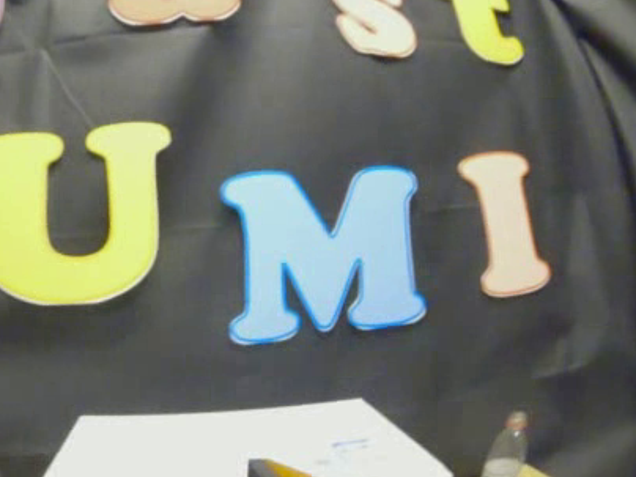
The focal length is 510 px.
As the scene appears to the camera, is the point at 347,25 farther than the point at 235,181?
Yes

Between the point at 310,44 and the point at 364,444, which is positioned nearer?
the point at 364,444

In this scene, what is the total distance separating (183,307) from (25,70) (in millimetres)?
563

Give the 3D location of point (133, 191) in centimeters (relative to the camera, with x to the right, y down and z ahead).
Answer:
(-29.7, -8.9, 77.2)

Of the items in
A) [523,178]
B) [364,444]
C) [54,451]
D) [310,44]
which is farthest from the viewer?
[523,178]

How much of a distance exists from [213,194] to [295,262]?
0.190 metres

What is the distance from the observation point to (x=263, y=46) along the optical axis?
0.882 meters

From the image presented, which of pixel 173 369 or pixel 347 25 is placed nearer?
pixel 173 369

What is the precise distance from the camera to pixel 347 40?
941 mm

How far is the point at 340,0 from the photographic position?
951mm

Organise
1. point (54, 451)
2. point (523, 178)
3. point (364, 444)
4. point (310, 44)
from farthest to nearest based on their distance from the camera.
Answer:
point (523, 178), point (310, 44), point (54, 451), point (364, 444)

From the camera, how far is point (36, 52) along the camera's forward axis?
0.754 m

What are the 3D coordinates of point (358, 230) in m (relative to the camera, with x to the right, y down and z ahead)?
(0.073, -0.016, 0.903)

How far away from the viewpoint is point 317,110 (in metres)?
0.904

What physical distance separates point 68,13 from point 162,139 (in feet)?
1.159

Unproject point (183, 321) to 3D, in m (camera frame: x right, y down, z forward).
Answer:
(-0.213, 0.154, 0.779)

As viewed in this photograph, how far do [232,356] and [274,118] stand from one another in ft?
1.543

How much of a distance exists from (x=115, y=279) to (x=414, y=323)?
1.786 ft

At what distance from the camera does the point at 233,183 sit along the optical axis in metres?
0.837

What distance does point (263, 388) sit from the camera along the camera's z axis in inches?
32.31

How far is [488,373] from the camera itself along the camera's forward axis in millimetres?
949

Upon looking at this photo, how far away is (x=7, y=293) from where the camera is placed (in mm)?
675

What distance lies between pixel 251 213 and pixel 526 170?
63.0 centimetres
